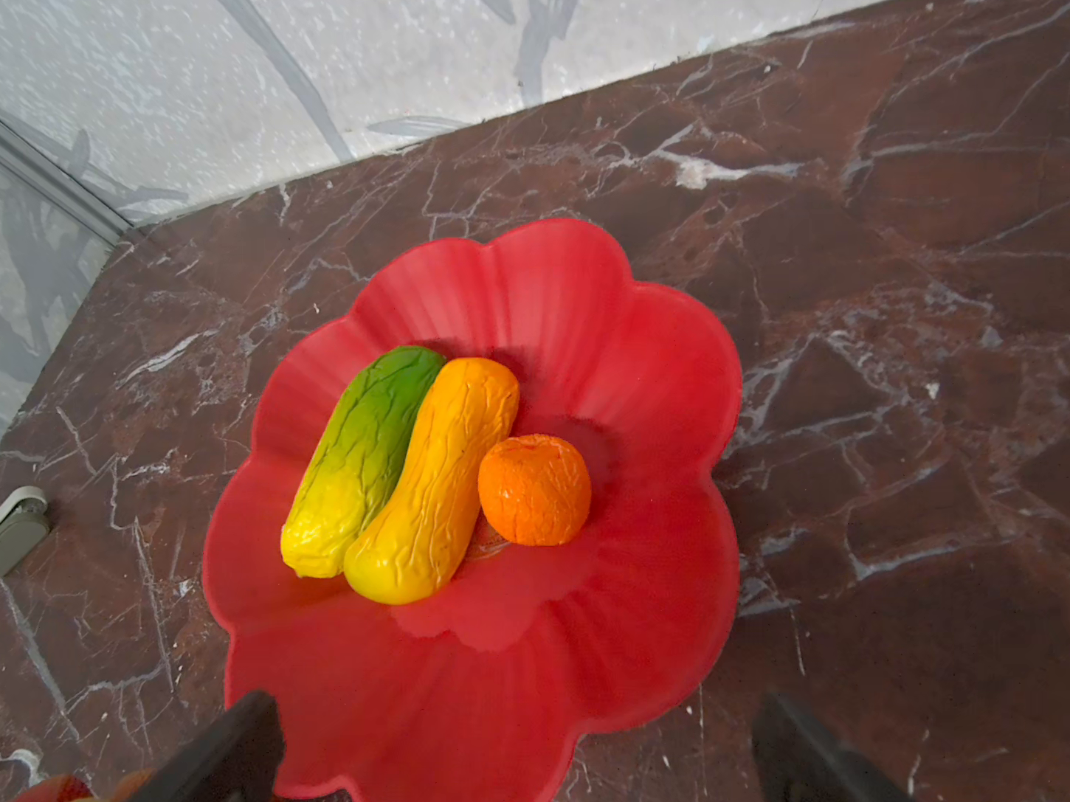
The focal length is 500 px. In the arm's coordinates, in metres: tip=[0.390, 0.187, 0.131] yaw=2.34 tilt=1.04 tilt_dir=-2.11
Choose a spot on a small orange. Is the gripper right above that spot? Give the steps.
Small orange: pixel (536, 491)
Where the gripper would land: (602, 719)
Error right in the image ≈ -0.020 m
Error up in the image ≈ 0.073 m
Image right, in the arm's axes = (cos(yaw), sin(yaw)) = (cos(2.34), sin(2.34)) = (-0.696, 0.718)
Image up, in the arm's axes = (-sin(yaw), cos(yaw)) = (-0.718, -0.696)
Move = error right · image right + error up · image up = -0.020 · (-0.696, 0.718) + 0.073 · (-0.718, -0.696) = (-0.038, -0.065) m
New position = tip + move = (0.390, 0.187) + (-0.038, -0.065) = (0.352, 0.122) m
Length of the move = √((-0.038)² + (-0.065)²) = 0.075 m
Lined up (within 0.02 m)? 0.075 ≥ 0.02, so no
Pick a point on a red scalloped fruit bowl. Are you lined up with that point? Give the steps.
Red scalloped fruit bowl: pixel (443, 697)
Where the gripper would land: (602, 719)
Error right in the image ≈ -0.077 m
Error up in the image ≈ 0.009 m
Image right, in the arm's axes = (cos(yaw), sin(yaw)) = (cos(2.34), sin(2.34)) = (-0.696, 0.718)
Image up, in the arm's axes = (-sin(yaw), cos(yaw)) = (-0.718, -0.696)
Move = error right · image right + error up · image up = -0.077 · (-0.696, 0.718) + 0.009 · (-0.718, -0.696) = (0.047, -0.062) m
New position = tip + move = (0.390, 0.187) + (0.047, -0.062) = (0.437, 0.125) m
Length of the move = √(0.047² + (-0.062)²) = 0.078 m
Lined up (within 0.02 m)? 0.078 ≥ 0.02, so no
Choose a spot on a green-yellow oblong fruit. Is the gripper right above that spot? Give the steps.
Green-yellow oblong fruit: pixel (359, 457)
Where the gripper would land: (602, 719)
Error right in the image ≈ -0.109 m
Error up in the image ≈ 0.106 m
Image right, in the arm's axes = (cos(yaw), sin(yaw)) = (cos(2.34), sin(2.34)) = (-0.696, 0.718)
Image up, in the arm's axes = (-sin(yaw), cos(yaw)) = (-0.718, -0.696)
Move = error right · image right + error up · image up = -0.109 · (-0.696, 0.718) + 0.106 · (-0.718, -0.696) = (0.000, -0.152) m
New position = tip + move = (0.390, 0.187) + (0.000, -0.152) = (0.390, 0.035) m
Length of the move = √(0.000² + (-0.152)²) = 0.152 m
Lined up (within 0.02 m)? 0.152 ≥ 0.02, so no
